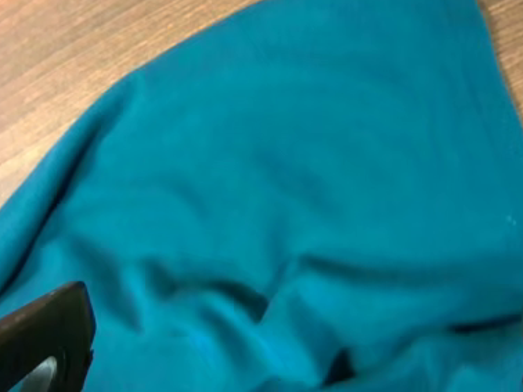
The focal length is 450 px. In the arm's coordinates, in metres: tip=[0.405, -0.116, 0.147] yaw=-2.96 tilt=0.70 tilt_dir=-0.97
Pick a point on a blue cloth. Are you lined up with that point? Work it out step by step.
Blue cloth: at (287, 200)
Spot straight below the gripper: (414, 263)
Gap right in the picture ≈ -0.075 m
Gap up in the picture ≈ 0.035 m
Picture right, in the arm's axes = (cos(yaw), sin(yaw)) = (cos(-2.96), sin(-2.96)) = (-0.984, -0.181)
Picture up, in the arm's axes = (-sin(yaw), cos(yaw)) = (0.181, -0.984)
Move = gap right · picture right + gap up · picture up = -0.075 · (-0.984, -0.181) + 0.035 · (0.181, -0.984) = (0.080, -0.021) m
Goal = tip + move = (0.405, -0.116) + (0.080, -0.021) = (0.485, -0.137) m
Distance to move = √(0.080² + (-0.021)²) = 0.083 m
Lined up (within 0.02 m)? 0.083 ≥ 0.02, so no
